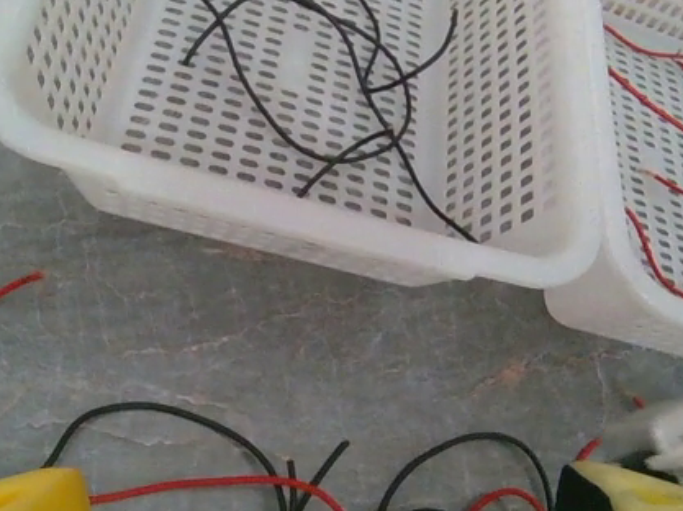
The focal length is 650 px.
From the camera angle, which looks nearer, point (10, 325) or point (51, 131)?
point (51, 131)

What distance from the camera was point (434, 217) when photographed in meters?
0.38

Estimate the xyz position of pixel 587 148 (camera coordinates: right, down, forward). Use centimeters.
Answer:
(11.5, -5.0, 30.9)

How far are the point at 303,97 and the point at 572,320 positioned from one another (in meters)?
0.20

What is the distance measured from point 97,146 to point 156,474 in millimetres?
149

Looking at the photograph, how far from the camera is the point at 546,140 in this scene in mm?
327

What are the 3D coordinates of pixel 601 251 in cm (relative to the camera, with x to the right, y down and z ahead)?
(11.6, -0.2, 29.2)

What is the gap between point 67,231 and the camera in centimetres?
31.5

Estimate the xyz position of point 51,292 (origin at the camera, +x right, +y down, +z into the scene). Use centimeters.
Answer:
(-13.8, 1.8, 30.0)

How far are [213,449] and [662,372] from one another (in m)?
0.28

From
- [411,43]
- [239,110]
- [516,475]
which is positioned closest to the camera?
[516,475]

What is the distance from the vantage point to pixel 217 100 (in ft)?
1.21

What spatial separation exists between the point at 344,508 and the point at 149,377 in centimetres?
11.1

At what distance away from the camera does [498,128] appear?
0.36 m

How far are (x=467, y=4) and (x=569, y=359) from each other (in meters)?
0.24

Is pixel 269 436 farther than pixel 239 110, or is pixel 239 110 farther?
pixel 239 110

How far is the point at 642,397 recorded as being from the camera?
0.39 meters

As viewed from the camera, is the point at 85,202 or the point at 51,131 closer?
the point at 51,131

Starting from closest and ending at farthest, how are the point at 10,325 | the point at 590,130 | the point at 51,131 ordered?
the point at 51,131, the point at 10,325, the point at 590,130

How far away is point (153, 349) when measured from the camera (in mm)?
305

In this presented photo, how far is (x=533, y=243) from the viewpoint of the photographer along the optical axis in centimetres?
30.3

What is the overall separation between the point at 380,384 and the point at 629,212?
0.22 metres

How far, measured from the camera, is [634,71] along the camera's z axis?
1.698ft
